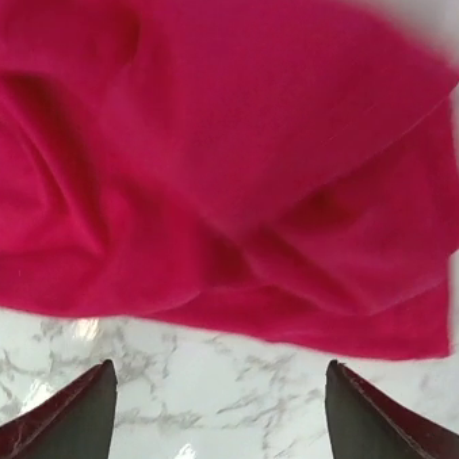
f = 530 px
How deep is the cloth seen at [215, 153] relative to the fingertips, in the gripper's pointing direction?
The cloth is 9.2 centimeters ahead.
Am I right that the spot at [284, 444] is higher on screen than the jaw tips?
No.
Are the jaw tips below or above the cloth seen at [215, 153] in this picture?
In the picture, the jaw tips are below the cloth seen at [215, 153].
